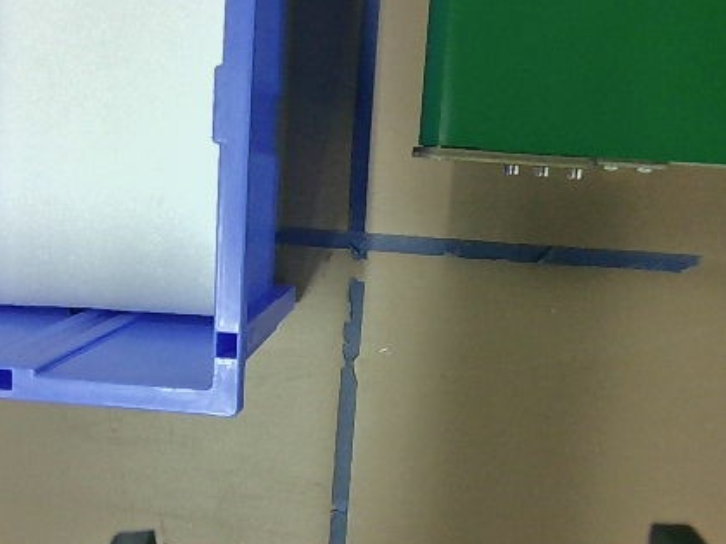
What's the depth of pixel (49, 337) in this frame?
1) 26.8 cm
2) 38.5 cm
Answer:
2
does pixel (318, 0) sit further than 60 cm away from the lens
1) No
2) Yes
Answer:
1
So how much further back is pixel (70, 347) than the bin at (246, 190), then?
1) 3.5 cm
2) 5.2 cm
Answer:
2
